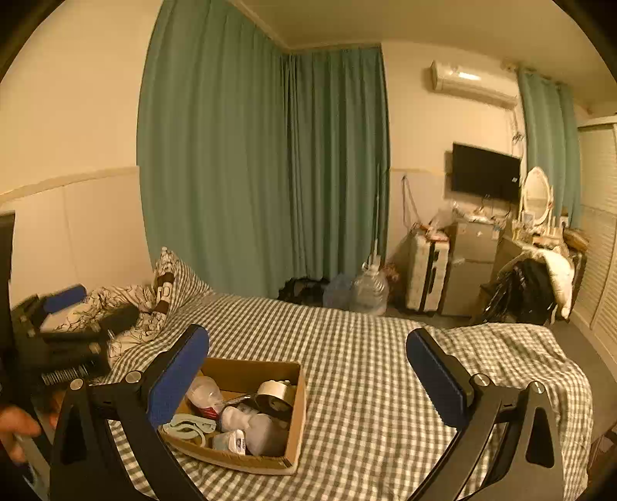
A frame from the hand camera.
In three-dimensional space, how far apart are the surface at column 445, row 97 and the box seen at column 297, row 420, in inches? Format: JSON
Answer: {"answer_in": 96.3}
